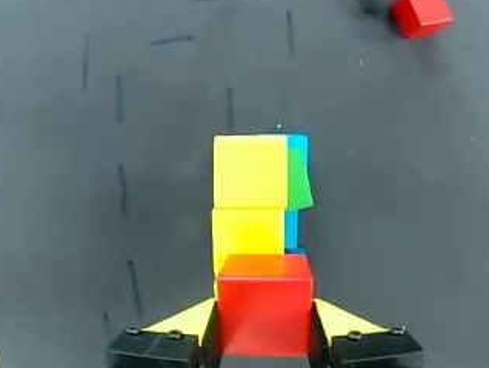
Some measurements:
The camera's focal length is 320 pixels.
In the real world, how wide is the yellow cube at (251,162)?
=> approximately 3.0 cm
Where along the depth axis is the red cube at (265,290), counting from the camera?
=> approximately 10.1 cm
